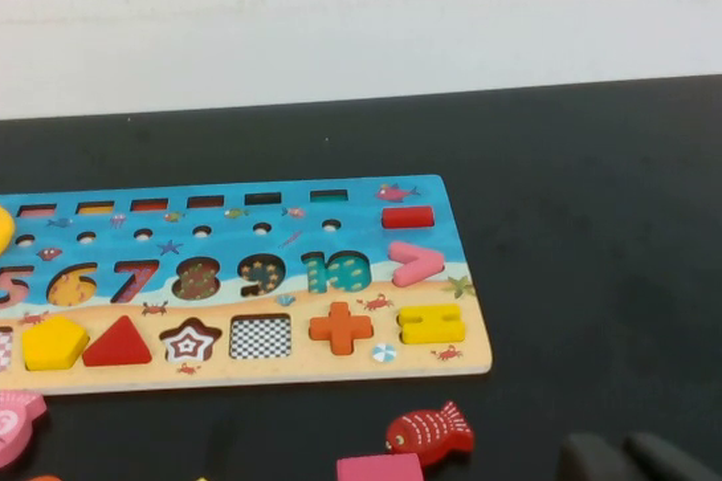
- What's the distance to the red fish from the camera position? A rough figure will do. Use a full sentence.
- Judging by eye, the red fish is 389 mm from the camera.
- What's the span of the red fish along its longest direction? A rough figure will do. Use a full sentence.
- End to end, the red fish spans about 41 mm.
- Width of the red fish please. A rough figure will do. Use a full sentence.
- In reality, the red fish is 26 mm wide.
